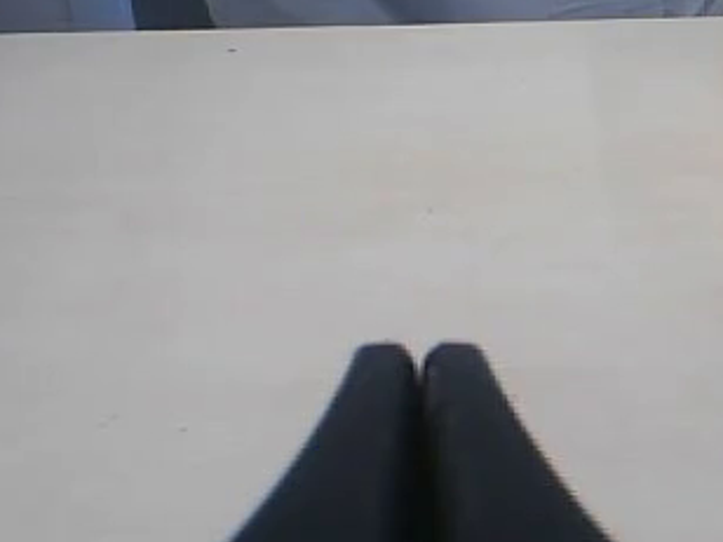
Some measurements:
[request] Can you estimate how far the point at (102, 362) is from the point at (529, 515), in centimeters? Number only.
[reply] 38.4
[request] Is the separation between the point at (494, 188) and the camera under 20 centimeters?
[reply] Nope.
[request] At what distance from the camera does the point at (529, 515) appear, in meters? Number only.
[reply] 0.086
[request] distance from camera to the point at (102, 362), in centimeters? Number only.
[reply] 45.4
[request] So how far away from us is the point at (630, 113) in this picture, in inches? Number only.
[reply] 22.5
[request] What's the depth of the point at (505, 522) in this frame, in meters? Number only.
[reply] 0.085
